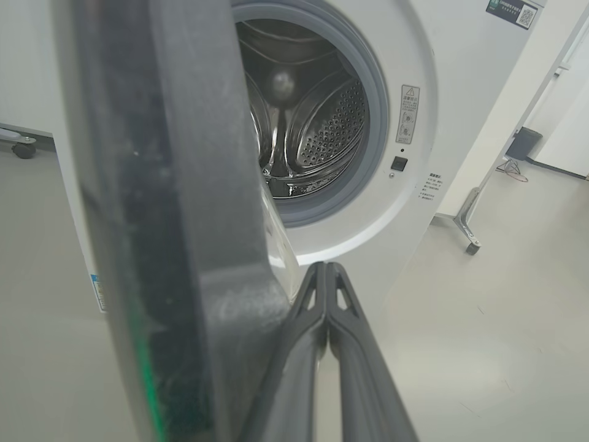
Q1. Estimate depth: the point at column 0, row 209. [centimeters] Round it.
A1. 85 centimeters

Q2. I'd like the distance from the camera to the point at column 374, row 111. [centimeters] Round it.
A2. 41 centimeters

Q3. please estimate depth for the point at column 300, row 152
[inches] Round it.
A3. 20 inches

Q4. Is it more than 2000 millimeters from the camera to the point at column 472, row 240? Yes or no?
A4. no

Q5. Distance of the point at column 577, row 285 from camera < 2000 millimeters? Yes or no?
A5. yes

